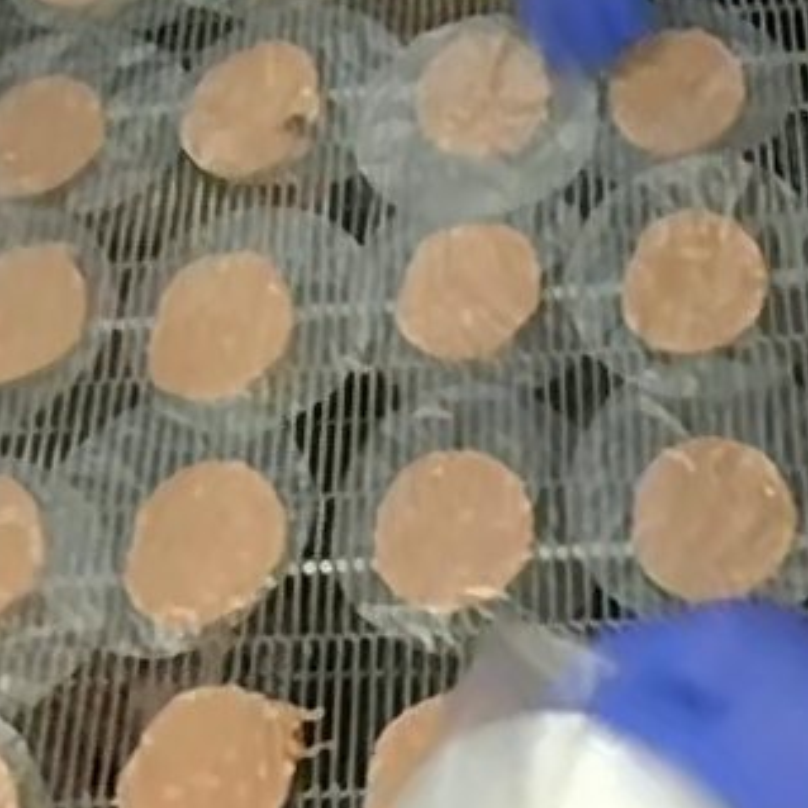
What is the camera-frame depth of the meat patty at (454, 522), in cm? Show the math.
Edges: (449, 450), (449, 614)
Actual span across the line of sight ≈ 7.0 cm
Span in the image = 614 - 450 = 164 px
Focal length ≈ 1480 px
Distance from the camera = focal length · actual span / span in the image = 1480 · 7.0 / 164 = 63.2 cm
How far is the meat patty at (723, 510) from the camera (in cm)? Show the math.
Edges: (630, 520), (797, 520)
Actual span across the line of sight ≈ 7.1 cm
Span in the image = 797 - 630 = 167 px
Distance from the camera = focal length · actual span / span in the image = 1480 · 7.1 / 167 = 62.9 cm
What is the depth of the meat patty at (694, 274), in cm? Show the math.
Edges: (693, 209), (693, 357)
Actual span across the line of sight ≈ 6.8 cm
Span in the image = 357 - 209 = 148 px
Distance from the camera = focal length · actual span / span in the image = 1480 · 6.8 / 148 = 68.0 cm
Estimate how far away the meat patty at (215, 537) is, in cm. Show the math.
Edges: (205, 461), (204, 631)
Actual span across the line of sight ≈ 7.4 cm
Span in the image = √((205 - 204)² + (631 - 461)²) = 170 px
Distance from the camera = focal length · actual span / span in the image = 1480 · 7.4 / 170 = 64.4 cm
